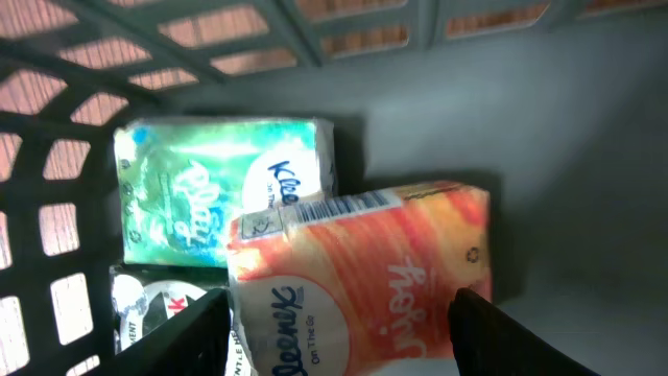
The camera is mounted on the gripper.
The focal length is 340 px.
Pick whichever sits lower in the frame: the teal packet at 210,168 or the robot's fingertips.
the robot's fingertips
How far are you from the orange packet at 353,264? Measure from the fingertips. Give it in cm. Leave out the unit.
1.8
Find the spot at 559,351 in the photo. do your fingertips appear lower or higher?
higher
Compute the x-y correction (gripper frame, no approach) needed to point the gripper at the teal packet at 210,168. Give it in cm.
4.1 left, 2.9 up
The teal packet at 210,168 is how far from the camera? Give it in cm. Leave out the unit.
11.2
